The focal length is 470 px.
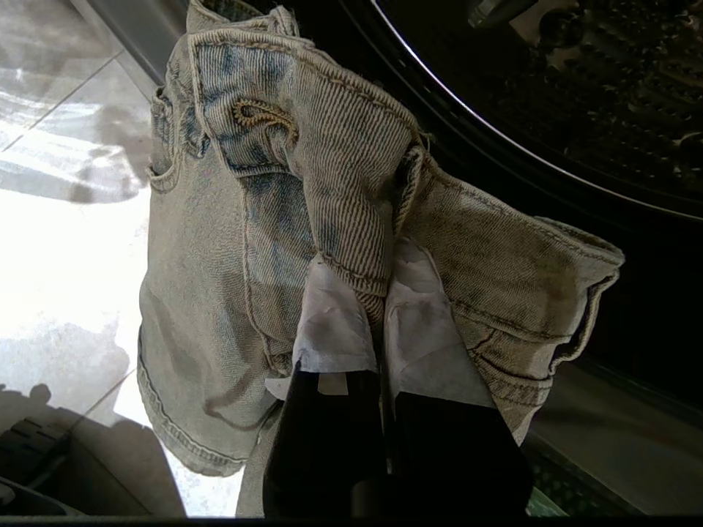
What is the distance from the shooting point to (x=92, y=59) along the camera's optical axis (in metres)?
0.63

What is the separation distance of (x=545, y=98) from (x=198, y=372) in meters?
0.37

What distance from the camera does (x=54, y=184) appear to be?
61.6 cm

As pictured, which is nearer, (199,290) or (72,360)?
(199,290)

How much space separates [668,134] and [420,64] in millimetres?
229

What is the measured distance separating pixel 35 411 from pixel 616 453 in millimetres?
660

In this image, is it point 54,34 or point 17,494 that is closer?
point 17,494

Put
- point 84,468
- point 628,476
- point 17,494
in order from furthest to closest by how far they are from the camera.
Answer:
point 84,468, point 17,494, point 628,476

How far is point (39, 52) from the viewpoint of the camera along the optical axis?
2.036ft

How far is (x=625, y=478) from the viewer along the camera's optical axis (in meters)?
0.28

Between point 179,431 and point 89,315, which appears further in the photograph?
point 89,315

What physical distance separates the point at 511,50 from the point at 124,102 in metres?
0.50

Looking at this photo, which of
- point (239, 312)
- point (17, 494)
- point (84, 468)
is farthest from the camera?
point (84, 468)

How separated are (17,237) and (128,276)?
15.5cm

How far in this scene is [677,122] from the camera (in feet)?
1.28

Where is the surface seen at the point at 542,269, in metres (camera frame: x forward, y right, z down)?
(0.144, 0.057, 0.002)

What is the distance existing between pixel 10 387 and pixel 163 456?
220 millimetres

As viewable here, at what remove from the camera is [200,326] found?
0.652ft

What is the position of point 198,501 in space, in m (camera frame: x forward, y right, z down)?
(0.624, -0.206, 0.319)

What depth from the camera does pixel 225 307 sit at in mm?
175

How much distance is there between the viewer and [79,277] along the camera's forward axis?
0.62m

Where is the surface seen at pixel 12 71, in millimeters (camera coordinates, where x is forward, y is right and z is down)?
(615, -458, -260)

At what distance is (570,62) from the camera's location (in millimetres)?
430
